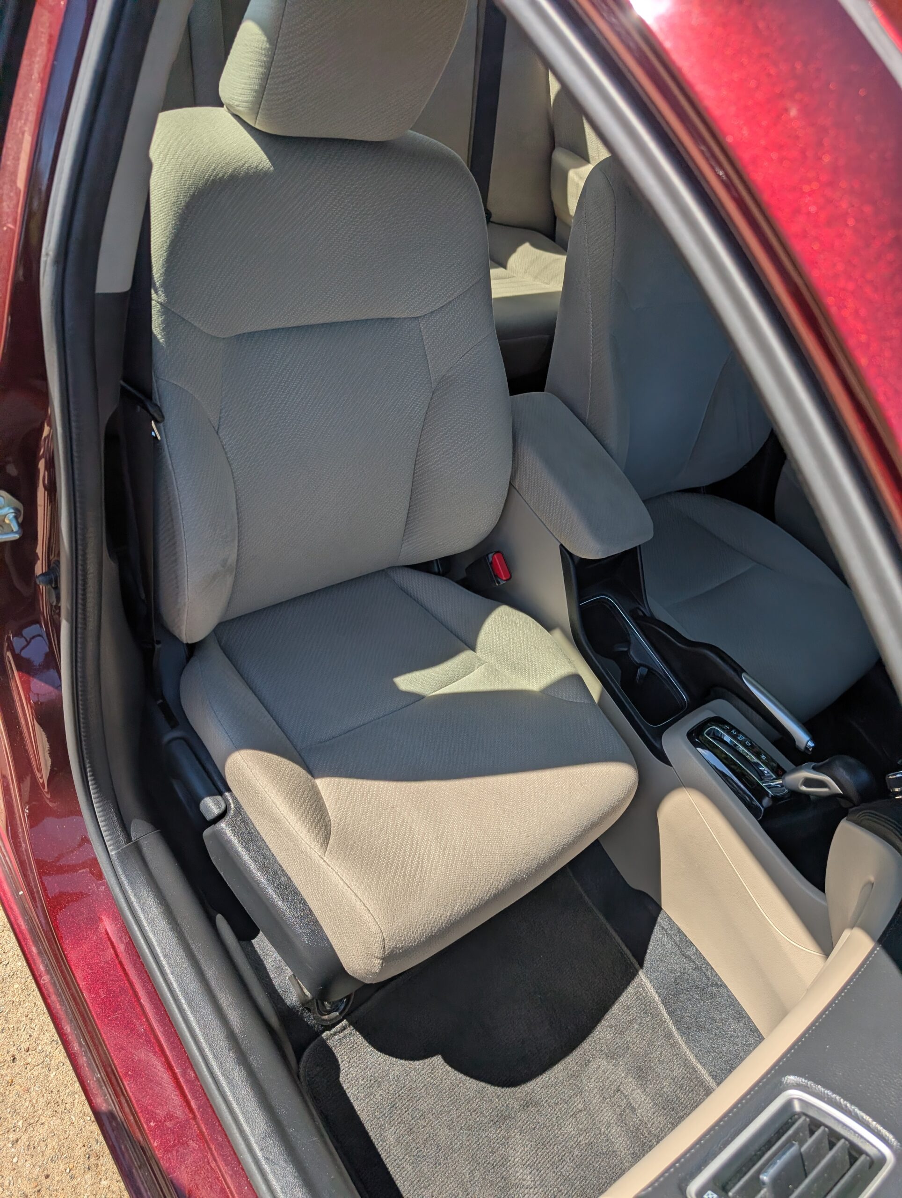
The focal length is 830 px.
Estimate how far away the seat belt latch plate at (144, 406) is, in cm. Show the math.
Edge pixels: (121, 380), (161, 437)
Actual size ~ 6.9 cm
Apparent size = sqrt((161 - 121)**2 + (437 - 380)**2) = 70 px
Distance = focal length * actual size / apparent size = 830 * 6.9 / 70 = 81.8 cm
